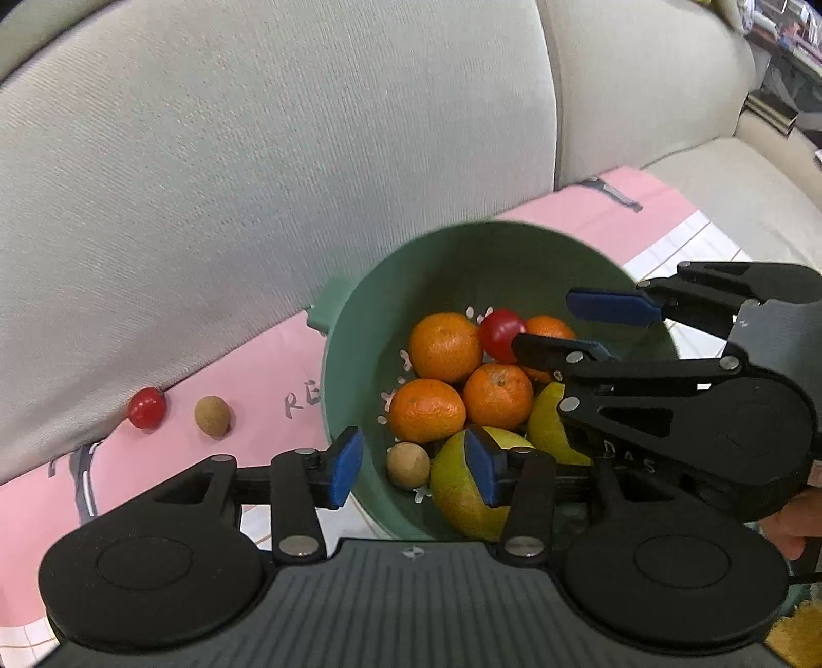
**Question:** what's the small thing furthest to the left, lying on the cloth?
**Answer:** a small round red fruit, like a cherry tomato

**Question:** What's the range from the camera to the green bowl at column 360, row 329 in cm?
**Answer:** I'd estimate 20.5 centimeters.

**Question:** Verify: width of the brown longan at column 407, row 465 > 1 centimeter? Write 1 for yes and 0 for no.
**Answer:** 1

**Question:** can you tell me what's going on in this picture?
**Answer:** a black gripper is held over a green bowl of fruit on a pink and white cloth, with a couple of small round items lying beside it on a light-coloured sofa.

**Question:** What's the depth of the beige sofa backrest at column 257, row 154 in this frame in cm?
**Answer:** Around 21.4 centimeters.

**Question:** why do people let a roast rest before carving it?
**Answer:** resting helps the meat hold on to its juices when it's cut.

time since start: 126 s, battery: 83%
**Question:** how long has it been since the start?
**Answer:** 126 s

